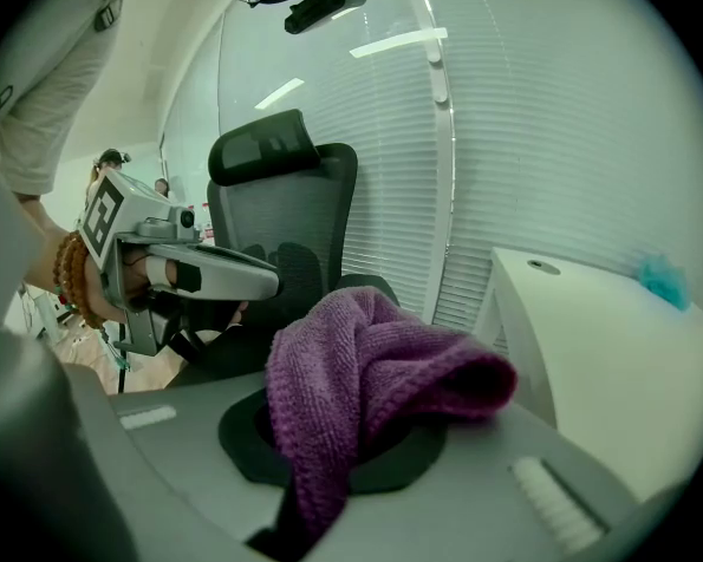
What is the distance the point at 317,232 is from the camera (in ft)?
1.56

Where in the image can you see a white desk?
(591,329)

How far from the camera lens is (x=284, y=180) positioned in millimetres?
452

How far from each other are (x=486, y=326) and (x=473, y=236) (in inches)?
8.46

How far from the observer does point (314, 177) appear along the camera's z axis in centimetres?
44.5

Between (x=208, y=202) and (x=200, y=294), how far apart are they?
0.61 meters

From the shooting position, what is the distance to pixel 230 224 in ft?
1.63

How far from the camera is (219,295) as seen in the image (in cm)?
11.3

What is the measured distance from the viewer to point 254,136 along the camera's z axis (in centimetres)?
37.3

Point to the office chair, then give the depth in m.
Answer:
[285, 213], 0.473 m

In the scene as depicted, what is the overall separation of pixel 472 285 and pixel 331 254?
0.39 m

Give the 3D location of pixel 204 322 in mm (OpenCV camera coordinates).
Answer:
(-144, 43, 143)

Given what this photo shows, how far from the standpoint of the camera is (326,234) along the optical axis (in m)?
0.47

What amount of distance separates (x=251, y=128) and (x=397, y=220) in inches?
19.99

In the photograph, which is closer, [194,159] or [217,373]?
[217,373]

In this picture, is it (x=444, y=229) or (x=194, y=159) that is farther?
(x=194, y=159)

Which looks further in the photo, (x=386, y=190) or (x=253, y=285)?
(x=386, y=190)

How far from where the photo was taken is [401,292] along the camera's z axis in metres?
0.56

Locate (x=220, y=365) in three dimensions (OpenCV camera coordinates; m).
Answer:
(-0.372, 0.248, 0.415)
